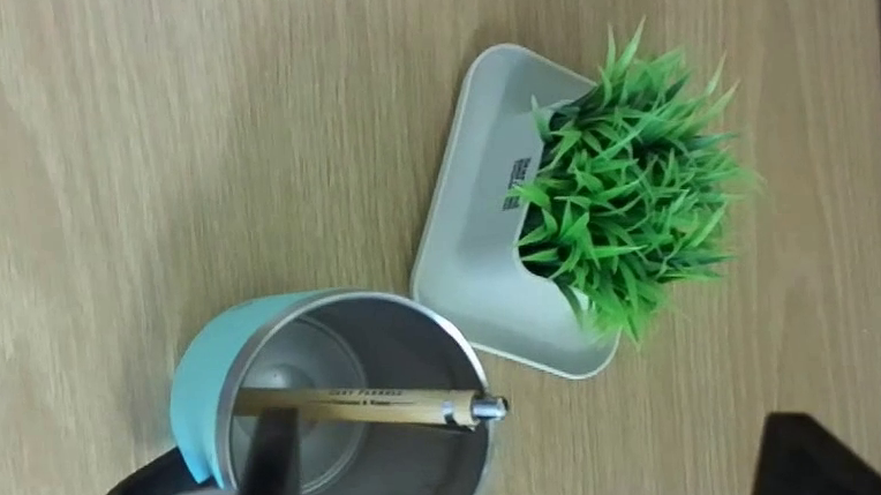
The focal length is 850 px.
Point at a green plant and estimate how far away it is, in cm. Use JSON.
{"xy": [624, 196], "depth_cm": 32.1}
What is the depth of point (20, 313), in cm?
31.8
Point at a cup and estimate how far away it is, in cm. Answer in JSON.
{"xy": [389, 475], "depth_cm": 30.8}
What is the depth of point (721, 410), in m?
0.446
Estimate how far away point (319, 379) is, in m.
0.345
